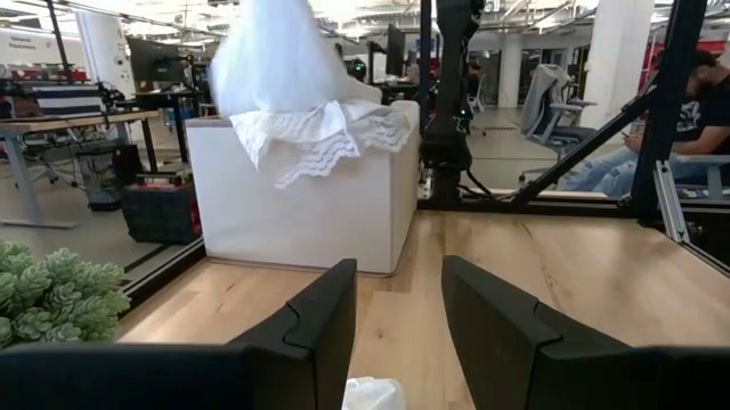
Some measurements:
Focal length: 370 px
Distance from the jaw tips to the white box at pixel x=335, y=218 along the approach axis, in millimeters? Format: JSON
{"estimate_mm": 364}

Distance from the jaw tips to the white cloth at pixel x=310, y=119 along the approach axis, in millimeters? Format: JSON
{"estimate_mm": 369}

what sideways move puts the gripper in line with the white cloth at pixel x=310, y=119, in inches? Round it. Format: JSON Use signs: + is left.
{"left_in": 3}

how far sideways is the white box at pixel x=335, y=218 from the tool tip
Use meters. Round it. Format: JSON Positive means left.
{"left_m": 0.05}

